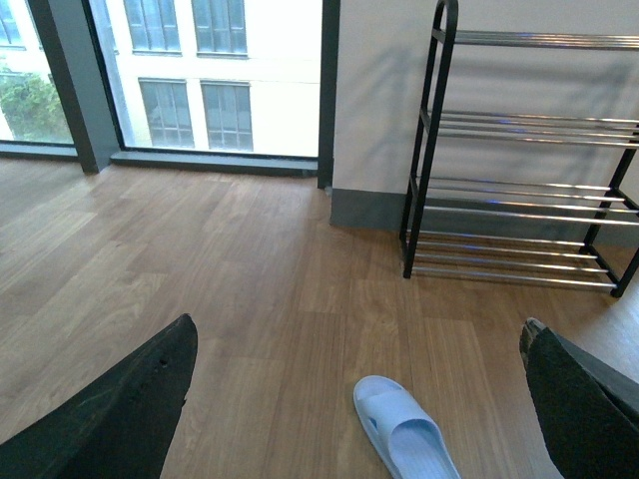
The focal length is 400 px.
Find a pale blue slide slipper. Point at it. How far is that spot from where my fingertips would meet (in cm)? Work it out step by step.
Where the fingertips would meet: at (353, 328), depth: about 10.2 cm
Pale blue slide slipper: at (406, 438), depth: about 54.9 cm
Ahead = object depth - fingertip depth = 54.9 - 10.2 = 44.7 cm
Right of the fingertips: about 11.3 cm
Down from the fingertips: about 24.7 cm
Distance = sqrt(ahead^2 + right^2 + down^2) = sqrt(44.7^2 + 11.3^2 + 24.7^2) = 52.3 cm
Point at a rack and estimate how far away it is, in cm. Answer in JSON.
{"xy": [464, 254], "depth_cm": 99.9}
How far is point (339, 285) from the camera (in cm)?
89.3
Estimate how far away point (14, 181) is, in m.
1.419
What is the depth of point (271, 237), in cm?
108.1
